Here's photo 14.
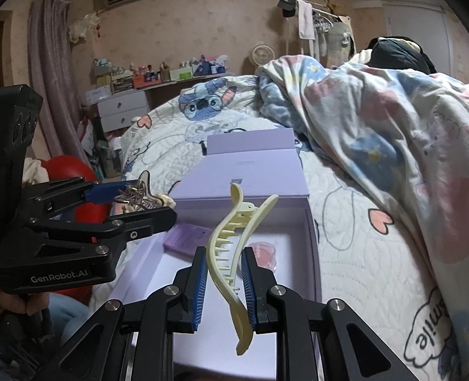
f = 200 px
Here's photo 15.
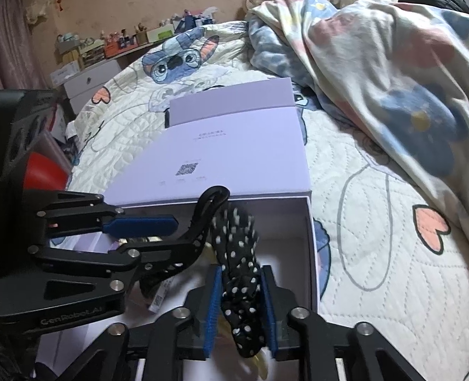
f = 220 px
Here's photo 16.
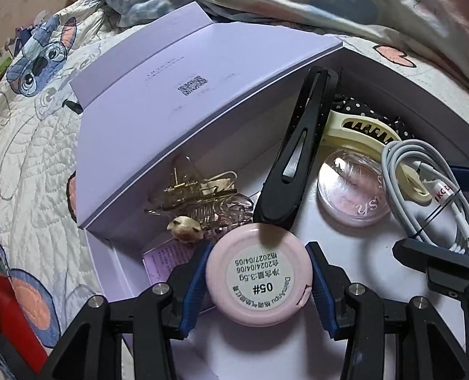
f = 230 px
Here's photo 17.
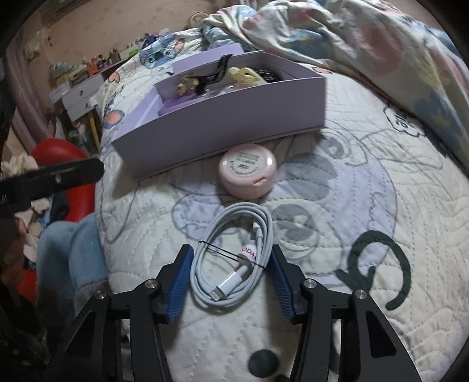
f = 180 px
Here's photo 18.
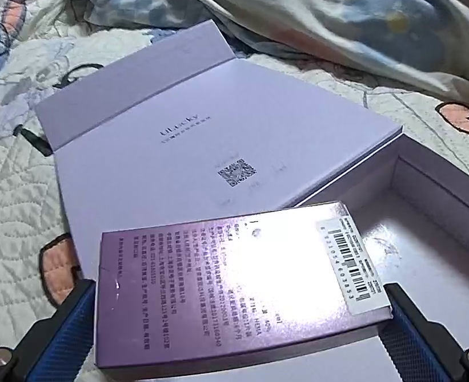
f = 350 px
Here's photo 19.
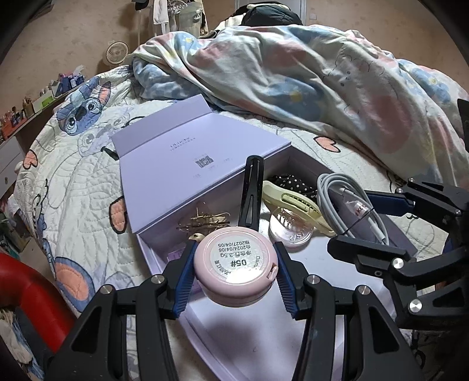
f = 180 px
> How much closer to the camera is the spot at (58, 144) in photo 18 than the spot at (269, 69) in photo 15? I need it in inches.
5.9
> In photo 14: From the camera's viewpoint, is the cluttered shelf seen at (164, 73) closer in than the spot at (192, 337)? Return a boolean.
False
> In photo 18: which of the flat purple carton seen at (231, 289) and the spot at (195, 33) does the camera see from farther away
spot at (195, 33)
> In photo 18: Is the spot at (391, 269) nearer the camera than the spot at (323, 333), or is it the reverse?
spot at (323, 333)
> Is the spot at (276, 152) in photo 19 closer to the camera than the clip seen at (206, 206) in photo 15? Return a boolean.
False
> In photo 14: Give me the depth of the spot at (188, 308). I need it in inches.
2.5
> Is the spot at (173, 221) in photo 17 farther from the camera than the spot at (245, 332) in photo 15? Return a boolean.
True
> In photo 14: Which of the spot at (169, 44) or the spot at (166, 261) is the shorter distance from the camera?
spot at (166, 261)
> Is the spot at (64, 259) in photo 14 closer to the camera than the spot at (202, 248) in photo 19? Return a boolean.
True
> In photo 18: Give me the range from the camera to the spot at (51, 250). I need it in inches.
9.5
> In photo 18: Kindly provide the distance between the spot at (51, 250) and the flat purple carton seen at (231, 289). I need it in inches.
7.8
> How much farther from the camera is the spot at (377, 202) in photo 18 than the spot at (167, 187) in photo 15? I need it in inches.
2.2
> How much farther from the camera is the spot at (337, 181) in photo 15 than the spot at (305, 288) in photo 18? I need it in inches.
4.4
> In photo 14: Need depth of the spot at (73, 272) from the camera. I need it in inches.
2.5
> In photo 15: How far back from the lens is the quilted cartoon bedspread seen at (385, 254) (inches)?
5.9
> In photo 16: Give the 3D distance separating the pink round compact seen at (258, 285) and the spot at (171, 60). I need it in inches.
8.9
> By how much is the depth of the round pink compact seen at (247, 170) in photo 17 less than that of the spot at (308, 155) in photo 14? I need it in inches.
12.3
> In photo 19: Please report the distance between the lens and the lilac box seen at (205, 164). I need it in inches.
8.5
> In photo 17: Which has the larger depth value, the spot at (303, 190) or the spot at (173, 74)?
spot at (173, 74)
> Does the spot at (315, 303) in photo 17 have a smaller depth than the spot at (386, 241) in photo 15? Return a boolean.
True
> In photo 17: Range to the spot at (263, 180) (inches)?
5.5
